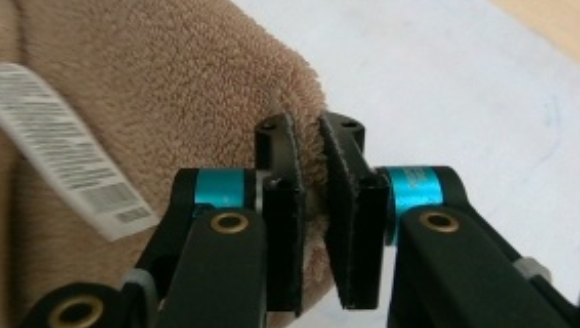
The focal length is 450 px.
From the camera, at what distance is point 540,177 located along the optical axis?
228 millimetres

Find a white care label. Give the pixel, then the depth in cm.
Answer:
(46, 140), 14.7 cm

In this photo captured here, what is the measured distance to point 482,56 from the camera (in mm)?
256

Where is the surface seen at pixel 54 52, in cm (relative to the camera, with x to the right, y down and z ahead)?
(-9.5, -4.5, 17.0)

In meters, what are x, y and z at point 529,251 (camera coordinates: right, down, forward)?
(0.108, 0.039, 0.212)

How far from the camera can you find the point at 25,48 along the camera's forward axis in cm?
17.6

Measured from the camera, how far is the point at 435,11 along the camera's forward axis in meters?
0.27

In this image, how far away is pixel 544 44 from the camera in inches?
10.29

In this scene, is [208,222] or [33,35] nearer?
[208,222]

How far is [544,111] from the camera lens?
9.57 inches

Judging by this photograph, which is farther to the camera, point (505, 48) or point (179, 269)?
point (505, 48)

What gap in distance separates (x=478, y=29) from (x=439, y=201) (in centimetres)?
21.6

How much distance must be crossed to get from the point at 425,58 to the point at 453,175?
18.3 cm

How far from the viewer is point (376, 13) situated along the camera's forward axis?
26.4 cm

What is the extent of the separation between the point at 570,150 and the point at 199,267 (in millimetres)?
233

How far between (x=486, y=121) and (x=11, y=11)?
9.23 inches

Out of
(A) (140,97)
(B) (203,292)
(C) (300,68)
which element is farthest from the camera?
(A) (140,97)

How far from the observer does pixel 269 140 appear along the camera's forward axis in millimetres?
99
